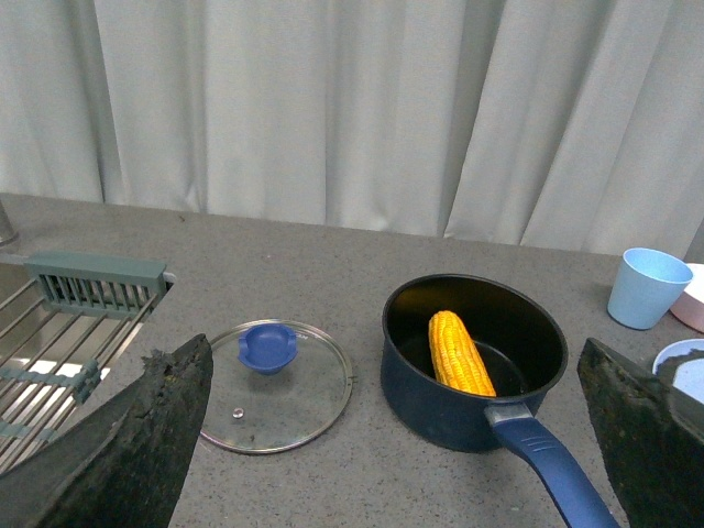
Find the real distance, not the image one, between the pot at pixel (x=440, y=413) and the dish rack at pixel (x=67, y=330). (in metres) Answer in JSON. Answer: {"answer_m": 0.525}
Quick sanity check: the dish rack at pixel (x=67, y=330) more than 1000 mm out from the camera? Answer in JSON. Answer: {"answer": false}
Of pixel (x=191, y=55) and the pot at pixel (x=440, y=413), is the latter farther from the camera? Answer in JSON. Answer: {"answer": false}
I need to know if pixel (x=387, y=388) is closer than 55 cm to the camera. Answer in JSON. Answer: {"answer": true}
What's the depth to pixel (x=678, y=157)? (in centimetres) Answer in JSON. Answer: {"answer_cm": 61.9}
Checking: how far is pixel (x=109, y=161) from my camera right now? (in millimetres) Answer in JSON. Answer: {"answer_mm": 745}
